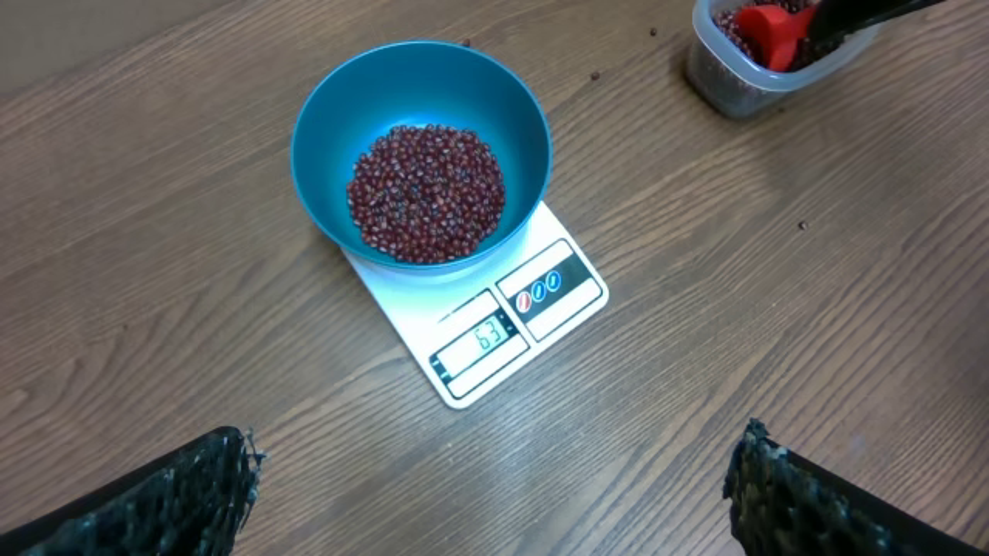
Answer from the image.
Depth-wise, along the approach, the white scale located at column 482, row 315 lies in front of the fingers by 26 cm.
The move that takes the tool tip to the blue bowl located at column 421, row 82, in its own frame, is 6 cm to the left, 4 cm up and 33 cm forward.
To be in line with the white scale, the fingertips should slide 1 cm to the left.
